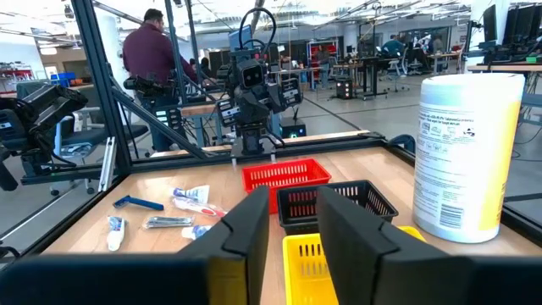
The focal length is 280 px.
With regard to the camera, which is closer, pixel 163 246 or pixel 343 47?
pixel 163 246

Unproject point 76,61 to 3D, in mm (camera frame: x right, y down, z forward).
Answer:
(-3092, -1440, 4354)

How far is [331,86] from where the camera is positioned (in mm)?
5457

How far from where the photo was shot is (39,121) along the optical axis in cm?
71.5

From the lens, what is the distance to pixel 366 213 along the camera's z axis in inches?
3.14

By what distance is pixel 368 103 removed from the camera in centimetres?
513.0

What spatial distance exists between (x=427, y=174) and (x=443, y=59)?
5.648m

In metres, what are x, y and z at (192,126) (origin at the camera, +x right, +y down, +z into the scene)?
(-0.609, -0.196, 2.170)

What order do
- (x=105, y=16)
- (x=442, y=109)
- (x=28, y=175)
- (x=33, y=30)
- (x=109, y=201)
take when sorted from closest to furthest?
(x=442, y=109) < (x=109, y=201) < (x=28, y=175) < (x=105, y=16) < (x=33, y=30)

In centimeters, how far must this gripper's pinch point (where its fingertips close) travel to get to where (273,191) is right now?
36.9

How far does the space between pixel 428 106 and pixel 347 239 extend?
344 mm

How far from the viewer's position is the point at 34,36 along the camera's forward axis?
4001 millimetres

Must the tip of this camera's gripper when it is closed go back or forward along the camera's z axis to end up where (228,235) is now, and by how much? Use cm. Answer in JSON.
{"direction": "back", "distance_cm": 4.4}

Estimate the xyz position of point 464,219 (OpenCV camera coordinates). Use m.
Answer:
(0.254, 0.089, 0.354)

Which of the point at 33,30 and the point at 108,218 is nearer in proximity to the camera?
the point at 108,218

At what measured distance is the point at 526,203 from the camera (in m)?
2.000

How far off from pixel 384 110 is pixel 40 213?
4713mm

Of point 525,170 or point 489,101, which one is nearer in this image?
point 489,101

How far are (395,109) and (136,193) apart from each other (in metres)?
4.739

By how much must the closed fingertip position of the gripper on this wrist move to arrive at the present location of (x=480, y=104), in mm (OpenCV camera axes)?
(229, -72, 200)

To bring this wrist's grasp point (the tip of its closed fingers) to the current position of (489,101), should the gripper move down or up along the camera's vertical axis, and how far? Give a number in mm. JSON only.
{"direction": "up", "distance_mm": 75}

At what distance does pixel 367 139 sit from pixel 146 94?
5.709 ft

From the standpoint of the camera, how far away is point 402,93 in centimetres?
546.8

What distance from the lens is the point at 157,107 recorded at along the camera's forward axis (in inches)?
82.06

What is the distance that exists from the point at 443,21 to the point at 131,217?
5751 millimetres

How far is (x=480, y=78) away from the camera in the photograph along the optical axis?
0.330 meters

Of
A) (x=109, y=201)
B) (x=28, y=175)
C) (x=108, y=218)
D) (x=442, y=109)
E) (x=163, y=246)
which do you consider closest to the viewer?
(x=442, y=109)
